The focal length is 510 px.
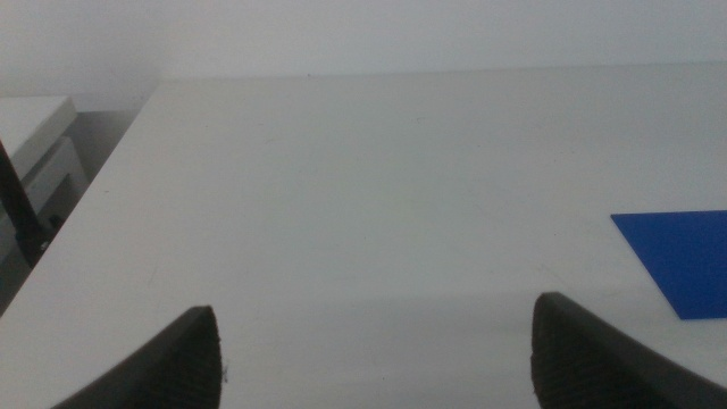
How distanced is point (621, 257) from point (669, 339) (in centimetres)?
6.9

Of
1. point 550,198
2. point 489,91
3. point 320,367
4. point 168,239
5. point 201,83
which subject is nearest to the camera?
point 320,367

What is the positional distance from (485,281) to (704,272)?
0.138m

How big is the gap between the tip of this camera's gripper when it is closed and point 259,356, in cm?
18.3

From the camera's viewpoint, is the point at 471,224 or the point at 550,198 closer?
the point at 471,224

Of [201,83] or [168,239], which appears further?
[201,83]

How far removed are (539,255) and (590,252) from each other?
1.34 inches

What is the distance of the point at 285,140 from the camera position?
0.491 meters

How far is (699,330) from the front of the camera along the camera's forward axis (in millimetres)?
288

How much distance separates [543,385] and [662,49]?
64.0cm

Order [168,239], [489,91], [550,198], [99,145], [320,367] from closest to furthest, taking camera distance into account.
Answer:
[320,367] < [168,239] < [550,198] < [489,91] < [99,145]

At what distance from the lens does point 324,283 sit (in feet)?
1.074

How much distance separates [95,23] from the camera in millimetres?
583

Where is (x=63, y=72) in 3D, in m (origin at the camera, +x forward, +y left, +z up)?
(0.614, 0.364, 0.161)

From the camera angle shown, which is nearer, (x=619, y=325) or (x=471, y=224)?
(x=619, y=325)

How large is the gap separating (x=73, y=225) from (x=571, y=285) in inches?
13.97

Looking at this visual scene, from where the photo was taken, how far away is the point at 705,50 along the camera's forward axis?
24.49 inches

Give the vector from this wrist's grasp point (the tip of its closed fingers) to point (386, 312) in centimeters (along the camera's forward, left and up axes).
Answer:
(18.7, -0.7, -3.4)

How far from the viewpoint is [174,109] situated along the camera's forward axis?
1.846 feet

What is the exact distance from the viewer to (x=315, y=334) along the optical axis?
0.293 m

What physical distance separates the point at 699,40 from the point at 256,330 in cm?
62.1

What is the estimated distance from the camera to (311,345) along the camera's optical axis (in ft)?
0.941

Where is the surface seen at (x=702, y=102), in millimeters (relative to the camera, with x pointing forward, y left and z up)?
(536, -347, 109)

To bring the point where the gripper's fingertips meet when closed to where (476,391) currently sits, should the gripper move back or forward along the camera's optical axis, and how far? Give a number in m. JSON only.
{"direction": "forward", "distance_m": 0.142}

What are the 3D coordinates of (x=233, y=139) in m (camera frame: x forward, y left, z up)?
(0.496, 0.131, 0.066)

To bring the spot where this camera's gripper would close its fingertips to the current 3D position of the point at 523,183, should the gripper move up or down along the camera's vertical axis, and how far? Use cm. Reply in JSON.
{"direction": "up", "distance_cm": 4.8}

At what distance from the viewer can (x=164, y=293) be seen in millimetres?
324
